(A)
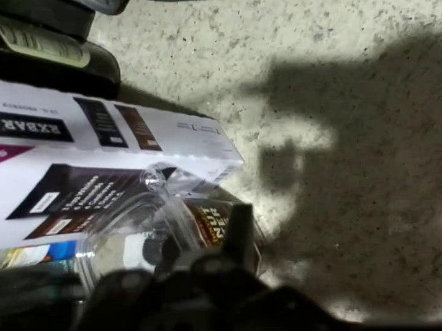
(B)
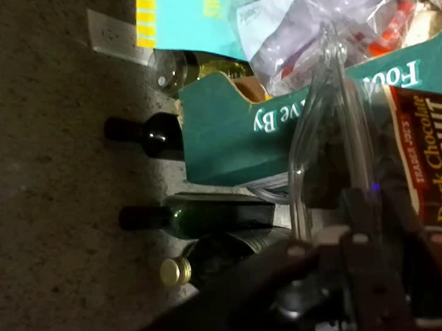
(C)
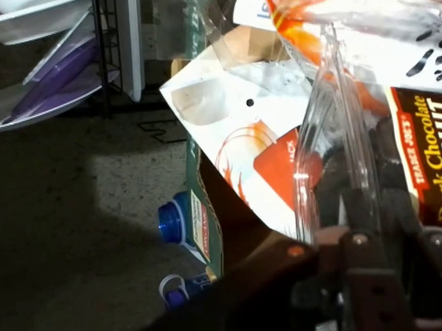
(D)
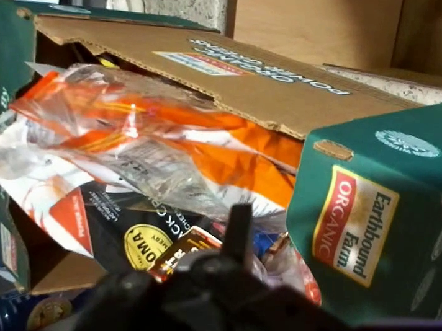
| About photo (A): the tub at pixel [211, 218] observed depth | 38.8 cm |
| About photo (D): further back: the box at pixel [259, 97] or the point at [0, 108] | the point at [0, 108] |
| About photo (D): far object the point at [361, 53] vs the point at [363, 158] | the point at [361, 53] |
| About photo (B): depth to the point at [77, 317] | 56.1 cm |
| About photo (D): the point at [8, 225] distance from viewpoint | 72.8 cm |
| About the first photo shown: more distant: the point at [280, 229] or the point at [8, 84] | the point at [280, 229] |
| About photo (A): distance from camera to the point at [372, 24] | 39.5 cm |
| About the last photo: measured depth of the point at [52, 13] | 59.8 cm |
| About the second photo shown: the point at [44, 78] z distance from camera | 63.0 cm |
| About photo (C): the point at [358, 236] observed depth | 12.4 cm |
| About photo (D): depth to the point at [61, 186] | 66.4 cm |
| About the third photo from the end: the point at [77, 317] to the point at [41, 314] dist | 4.0 cm |
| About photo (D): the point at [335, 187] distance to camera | 30.8 cm |
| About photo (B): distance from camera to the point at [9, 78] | 60.0 cm |
